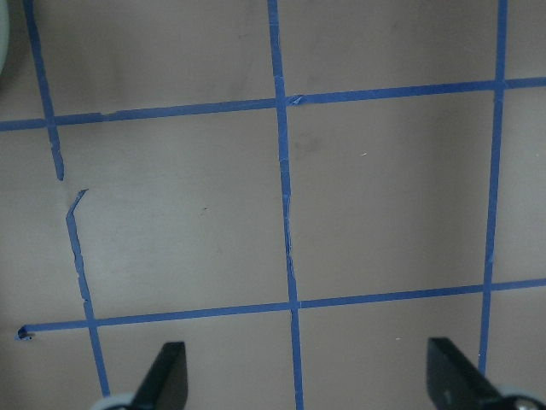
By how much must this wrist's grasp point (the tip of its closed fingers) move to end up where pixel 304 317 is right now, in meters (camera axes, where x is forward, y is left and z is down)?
(0.332, -0.026, 0.080)

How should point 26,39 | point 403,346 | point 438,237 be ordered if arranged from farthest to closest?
point 403,346
point 438,237
point 26,39

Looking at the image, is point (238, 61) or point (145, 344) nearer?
point (238, 61)

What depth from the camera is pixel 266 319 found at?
0.49m

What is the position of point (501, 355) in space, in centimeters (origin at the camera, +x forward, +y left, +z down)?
(51.8, -29.9, 19.6)

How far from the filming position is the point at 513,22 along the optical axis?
411mm

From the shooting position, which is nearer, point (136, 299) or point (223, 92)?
point (223, 92)

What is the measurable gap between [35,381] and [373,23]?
0.58 meters

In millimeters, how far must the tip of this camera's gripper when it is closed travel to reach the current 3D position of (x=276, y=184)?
299

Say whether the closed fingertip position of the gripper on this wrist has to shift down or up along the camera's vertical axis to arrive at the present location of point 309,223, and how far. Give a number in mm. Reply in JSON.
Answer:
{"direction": "up", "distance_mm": 38}

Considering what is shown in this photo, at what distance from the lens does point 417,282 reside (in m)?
0.49

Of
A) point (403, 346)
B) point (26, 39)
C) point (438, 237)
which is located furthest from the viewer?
point (403, 346)

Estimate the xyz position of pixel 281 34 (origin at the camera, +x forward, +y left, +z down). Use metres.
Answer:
(0.407, -0.008, -0.177)

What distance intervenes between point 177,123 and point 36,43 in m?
0.16

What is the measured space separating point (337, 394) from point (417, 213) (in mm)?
262

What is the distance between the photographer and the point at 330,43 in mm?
410

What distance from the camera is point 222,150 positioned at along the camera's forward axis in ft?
1.43

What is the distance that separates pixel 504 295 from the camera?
0.49 meters

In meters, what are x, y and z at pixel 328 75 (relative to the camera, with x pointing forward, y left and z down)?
(0.419, -0.058, -0.138)

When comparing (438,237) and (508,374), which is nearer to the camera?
(438,237)

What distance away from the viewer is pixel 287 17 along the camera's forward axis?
15.86 inches

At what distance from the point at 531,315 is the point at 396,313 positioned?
176mm

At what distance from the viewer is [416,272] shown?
0.48 metres

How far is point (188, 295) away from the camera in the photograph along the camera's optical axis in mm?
479

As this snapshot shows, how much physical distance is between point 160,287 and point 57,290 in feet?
0.40

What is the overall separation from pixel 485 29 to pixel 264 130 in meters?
0.25

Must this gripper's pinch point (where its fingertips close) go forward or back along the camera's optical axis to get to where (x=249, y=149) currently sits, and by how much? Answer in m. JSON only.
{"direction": "forward", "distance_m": 0.276}
